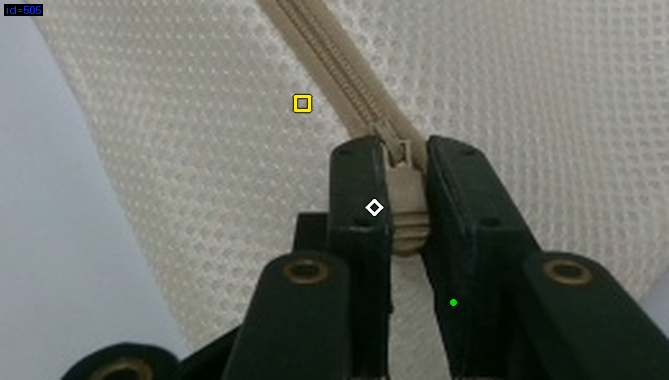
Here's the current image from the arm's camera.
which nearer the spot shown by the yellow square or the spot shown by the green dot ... spot shown by the green dot
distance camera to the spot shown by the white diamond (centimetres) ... 8
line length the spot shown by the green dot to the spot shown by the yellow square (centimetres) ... 5
